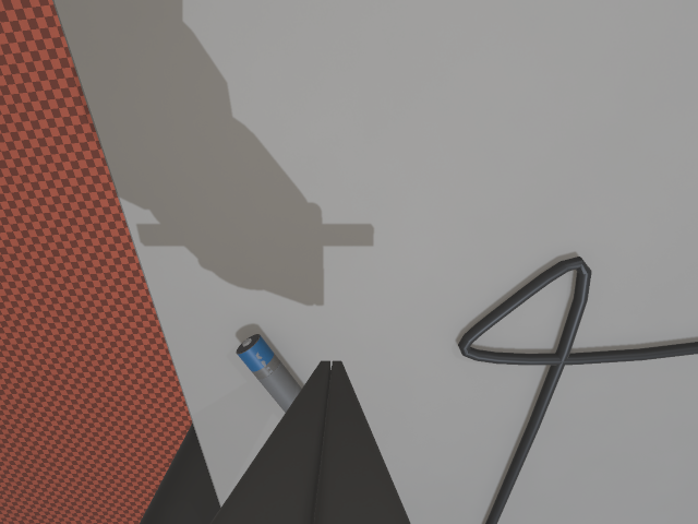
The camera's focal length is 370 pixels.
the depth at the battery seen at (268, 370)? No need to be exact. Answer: ~18 cm
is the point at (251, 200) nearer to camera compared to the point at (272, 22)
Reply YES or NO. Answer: NO
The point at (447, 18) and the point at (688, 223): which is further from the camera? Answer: the point at (688, 223)
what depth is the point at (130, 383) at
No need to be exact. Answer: ~114 cm
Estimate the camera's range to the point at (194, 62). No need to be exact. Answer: ~14 cm
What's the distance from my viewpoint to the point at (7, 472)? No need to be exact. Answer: ~128 cm
